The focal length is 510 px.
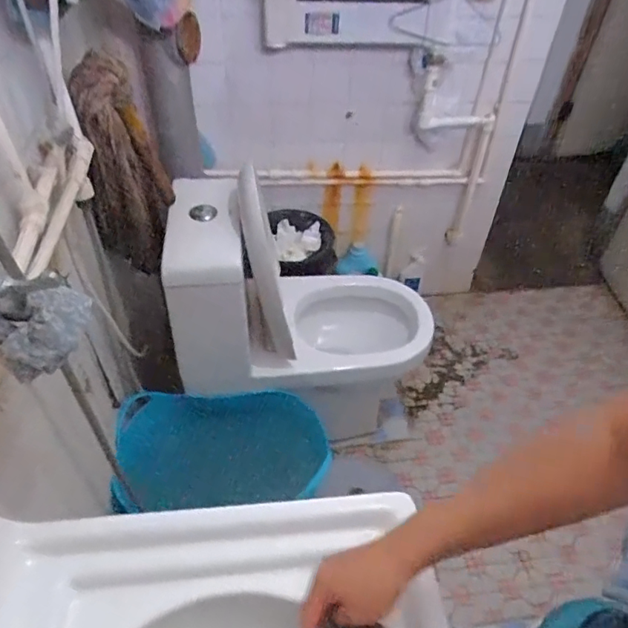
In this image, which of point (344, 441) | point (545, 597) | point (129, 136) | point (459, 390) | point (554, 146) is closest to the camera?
point (129, 136)

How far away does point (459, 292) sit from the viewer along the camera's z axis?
2081 millimetres

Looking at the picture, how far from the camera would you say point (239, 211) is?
1.050m

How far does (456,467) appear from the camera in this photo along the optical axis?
4.988ft

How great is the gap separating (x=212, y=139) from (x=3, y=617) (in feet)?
6.210

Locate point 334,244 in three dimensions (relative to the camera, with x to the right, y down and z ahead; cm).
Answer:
(7.0, -23.8, 174.5)

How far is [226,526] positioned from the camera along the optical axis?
0.547 m

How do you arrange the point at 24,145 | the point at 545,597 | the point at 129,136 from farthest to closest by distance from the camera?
the point at 545,597
the point at 129,136
the point at 24,145

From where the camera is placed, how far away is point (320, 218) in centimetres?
170.7

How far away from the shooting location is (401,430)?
159.0 cm

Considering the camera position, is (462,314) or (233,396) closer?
(233,396)

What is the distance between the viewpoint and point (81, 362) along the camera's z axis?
94.3cm

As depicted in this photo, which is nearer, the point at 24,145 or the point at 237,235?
the point at 24,145

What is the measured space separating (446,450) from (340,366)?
53.6 cm

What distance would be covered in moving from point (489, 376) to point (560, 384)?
0.243m

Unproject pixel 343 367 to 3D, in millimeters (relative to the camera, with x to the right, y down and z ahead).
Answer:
(72, 132, 1252)

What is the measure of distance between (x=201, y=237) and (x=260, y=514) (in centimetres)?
67.7

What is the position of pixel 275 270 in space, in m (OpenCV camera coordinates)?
(-0.108, -0.122, 1.435)

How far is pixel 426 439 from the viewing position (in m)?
1.581

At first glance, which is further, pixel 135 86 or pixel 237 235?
pixel 135 86

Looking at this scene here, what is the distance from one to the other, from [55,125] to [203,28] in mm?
975

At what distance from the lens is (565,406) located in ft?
5.575

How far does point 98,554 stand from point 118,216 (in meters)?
0.680
